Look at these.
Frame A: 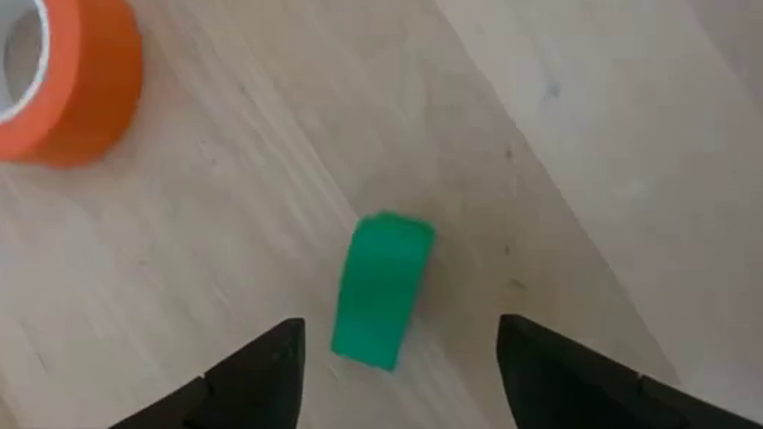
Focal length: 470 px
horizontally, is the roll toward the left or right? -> Left
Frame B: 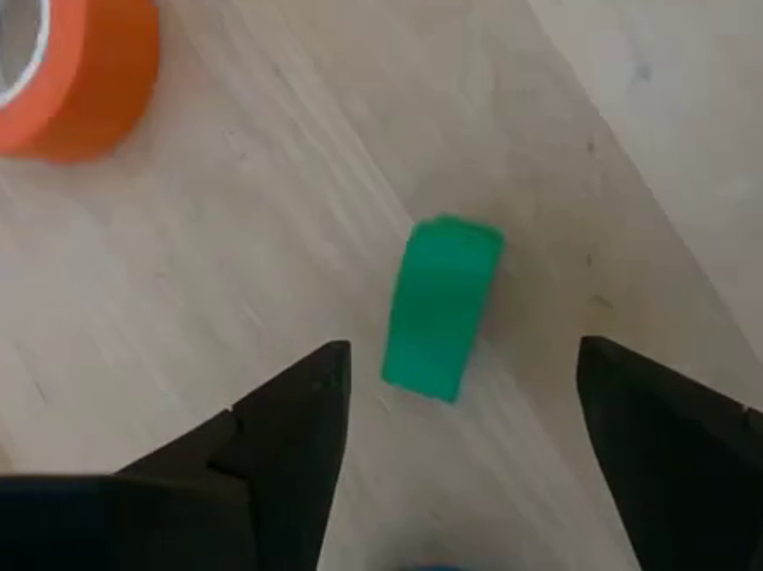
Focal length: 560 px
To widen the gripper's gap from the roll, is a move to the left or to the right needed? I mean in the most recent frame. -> Right
